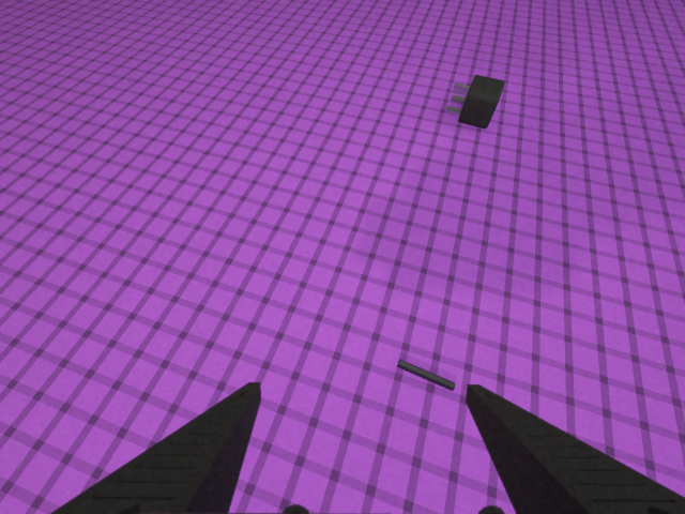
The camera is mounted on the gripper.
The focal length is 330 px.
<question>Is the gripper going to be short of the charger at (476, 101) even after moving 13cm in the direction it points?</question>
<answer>yes</answer>
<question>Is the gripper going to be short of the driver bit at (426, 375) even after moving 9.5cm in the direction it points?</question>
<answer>no</answer>
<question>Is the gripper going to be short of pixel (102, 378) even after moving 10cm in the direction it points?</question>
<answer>no</answer>
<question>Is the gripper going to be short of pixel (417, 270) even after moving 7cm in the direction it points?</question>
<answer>yes</answer>
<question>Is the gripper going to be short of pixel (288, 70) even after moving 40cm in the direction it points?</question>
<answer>no</answer>
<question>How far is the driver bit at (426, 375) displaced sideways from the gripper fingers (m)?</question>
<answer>right: 0.043m</answer>
